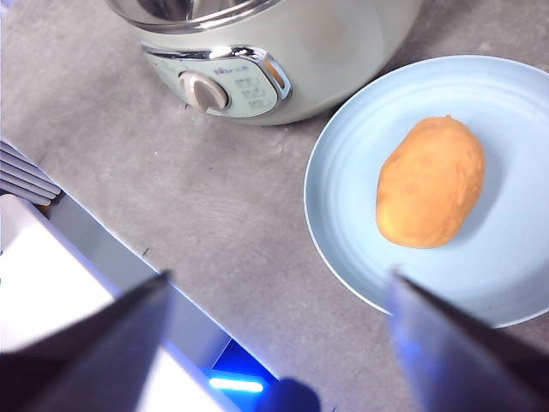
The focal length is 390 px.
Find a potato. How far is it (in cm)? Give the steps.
Pixel: (430, 186)
Endpoints: (393, 241), (465, 125)
Apparent span = √((465 - 393)² + (241 - 125)²) = 137 px
Physical span ≈ 8.8 cm
Depth = focal length × physical span / apparent span = 390 × 8.8 / 137 = 25.1 cm
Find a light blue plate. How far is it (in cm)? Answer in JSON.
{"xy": [491, 270], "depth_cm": 25.5}
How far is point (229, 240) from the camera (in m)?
0.341
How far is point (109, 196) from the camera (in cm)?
41.4
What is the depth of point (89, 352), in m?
0.065
